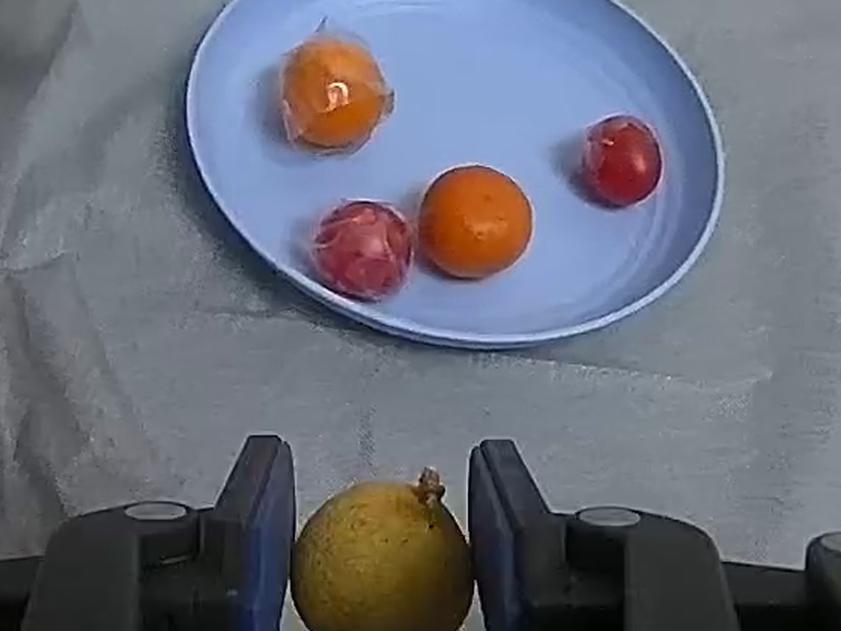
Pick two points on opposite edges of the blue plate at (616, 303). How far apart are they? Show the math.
Physical span ≈ 19.8 cm
Opposite edges: (188, 77), (718, 210)
Span in pixels = √((718 − 188)² + (210 − 77)²) = 546 px
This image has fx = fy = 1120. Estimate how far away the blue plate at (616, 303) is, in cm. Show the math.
Depth = focal length × physical span ÷ span in pixels = 1120 × 19.8 ÷ 546 = 40.6 cm
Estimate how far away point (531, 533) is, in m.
0.111
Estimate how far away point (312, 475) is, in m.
0.335
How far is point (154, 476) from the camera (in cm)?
32.0
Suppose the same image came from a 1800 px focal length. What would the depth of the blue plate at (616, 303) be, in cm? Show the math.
Depth = focal length × physical span ÷ span in pixels = 1800 × 19.8 ÷ 546 = 65.3 cm
